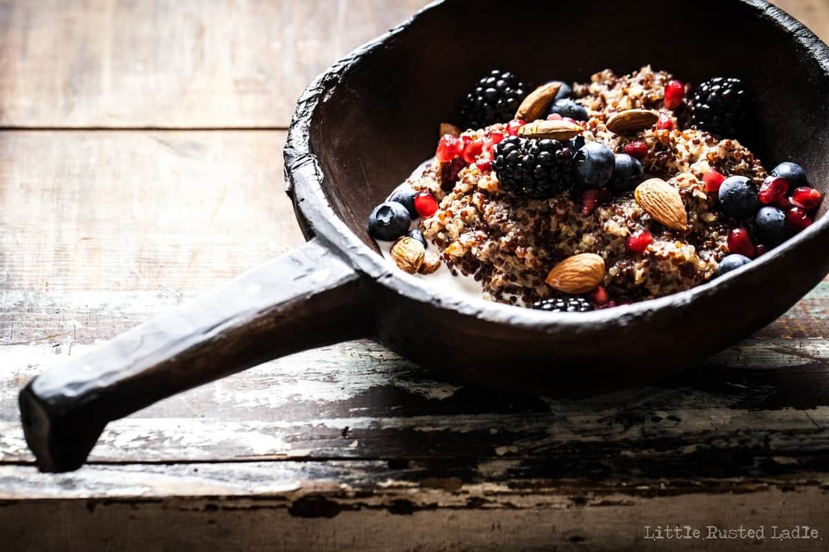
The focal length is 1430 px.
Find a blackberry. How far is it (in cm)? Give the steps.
Position in the image: (533, 167)
Opposite edges: (492, 161), (573, 172)
Apparent span = √((573 - 492)² + (172 - 161)²) = 82 px
Physical span ≈ 2.6 cm
Distance from the camera = focal length × physical span / apparent span = 1430 × 2.6 / 82 = 45.3 cm
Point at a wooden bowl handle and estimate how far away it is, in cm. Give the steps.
Position in the image: (193, 350)
Opposite edges: (24, 430), (355, 273)
Apparent span = √((355 - 24)² + (430 - 273)²) = 366 px
Physical span ≈ 10.9 cm
Distance from the camera = focal length × physical span / apparent span = 1430 × 10.9 / 366 = 42.6 cm
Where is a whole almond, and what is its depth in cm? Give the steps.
Position in the image: (550, 130)
Opposite edges: (518, 130), (584, 129)
Apparent span = √((584 - 518)² + (130 - 129)²) = 66 px
Physical span ≈ 2.1 cm
Distance from the camera = focal length × physical span / apparent span = 1430 × 2.1 / 66 = 45.5 cm
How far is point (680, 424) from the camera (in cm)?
47.8
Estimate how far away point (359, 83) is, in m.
0.520
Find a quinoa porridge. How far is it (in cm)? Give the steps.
Position in the image: (591, 194)
Opposite edges: (372, 214), (800, 174)
Apparent span = √((800 - 372)² + (214 - 174)²) = 430 px
Physical span ≈ 14.4 cm
Distance from the camera = focal length × physical span / apparent span = 1430 × 14.4 / 430 = 47.9 cm
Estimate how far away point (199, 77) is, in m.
0.633
